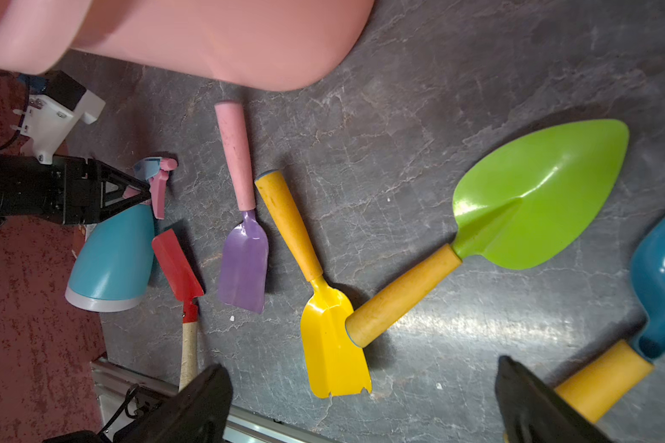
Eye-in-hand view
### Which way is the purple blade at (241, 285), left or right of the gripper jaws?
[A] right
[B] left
[B]

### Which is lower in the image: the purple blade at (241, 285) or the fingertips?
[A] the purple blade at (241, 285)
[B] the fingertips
[B]

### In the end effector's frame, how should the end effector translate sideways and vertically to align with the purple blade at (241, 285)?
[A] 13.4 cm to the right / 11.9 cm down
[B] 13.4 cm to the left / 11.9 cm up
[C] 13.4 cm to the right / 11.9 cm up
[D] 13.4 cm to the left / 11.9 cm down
[D]

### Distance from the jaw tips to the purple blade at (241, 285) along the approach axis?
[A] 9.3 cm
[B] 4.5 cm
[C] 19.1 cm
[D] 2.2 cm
[C]

